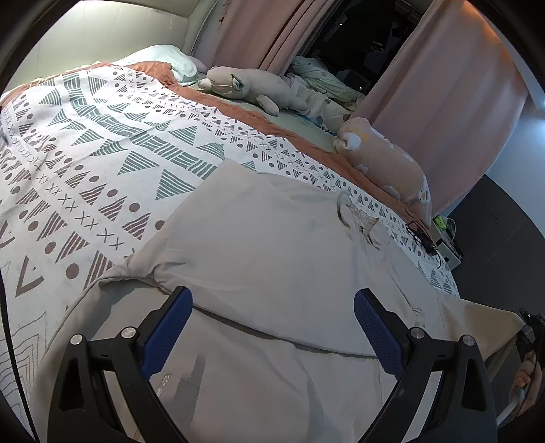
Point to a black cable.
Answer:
[422, 238]

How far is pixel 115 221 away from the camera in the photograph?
0.196 metres

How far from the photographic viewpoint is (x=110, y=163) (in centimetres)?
24.5

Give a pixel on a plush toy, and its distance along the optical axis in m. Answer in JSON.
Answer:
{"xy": [252, 87], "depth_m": 0.798}

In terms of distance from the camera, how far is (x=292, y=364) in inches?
6.89

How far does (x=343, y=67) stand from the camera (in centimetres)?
135.7

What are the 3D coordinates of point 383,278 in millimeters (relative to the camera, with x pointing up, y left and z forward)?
(-88, -211, 348)

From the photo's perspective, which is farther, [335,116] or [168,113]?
[335,116]

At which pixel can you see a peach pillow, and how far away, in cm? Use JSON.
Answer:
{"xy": [385, 163], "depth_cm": 78.3}

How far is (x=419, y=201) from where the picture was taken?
0.811 meters

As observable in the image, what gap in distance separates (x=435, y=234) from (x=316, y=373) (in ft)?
4.864

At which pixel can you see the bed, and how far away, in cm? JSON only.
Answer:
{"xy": [102, 143], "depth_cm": 26.2}

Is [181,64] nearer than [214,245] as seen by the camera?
No

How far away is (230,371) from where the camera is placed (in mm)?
148

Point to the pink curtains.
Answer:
(449, 85)

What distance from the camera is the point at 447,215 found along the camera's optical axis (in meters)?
1.303

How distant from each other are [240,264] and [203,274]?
0.049m

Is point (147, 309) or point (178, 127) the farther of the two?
point (178, 127)

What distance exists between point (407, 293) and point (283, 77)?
134.1 centimetres

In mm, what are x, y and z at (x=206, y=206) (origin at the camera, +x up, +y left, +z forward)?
(33, 86, 271)

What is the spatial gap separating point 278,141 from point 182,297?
0.544 m

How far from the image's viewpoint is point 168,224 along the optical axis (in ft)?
0.708

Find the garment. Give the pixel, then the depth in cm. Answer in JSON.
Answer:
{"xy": [272, 245], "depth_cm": 27.9}
